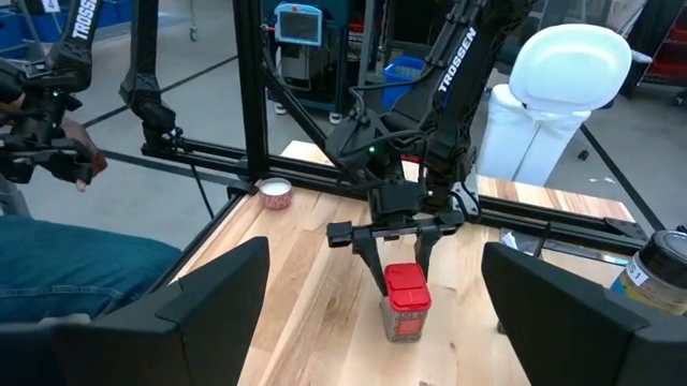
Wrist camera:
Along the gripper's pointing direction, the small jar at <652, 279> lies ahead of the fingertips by 12.3 cm.
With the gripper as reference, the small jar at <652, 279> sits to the right.
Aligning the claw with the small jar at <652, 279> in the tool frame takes 21.7 cm right and 9.2 cm down.
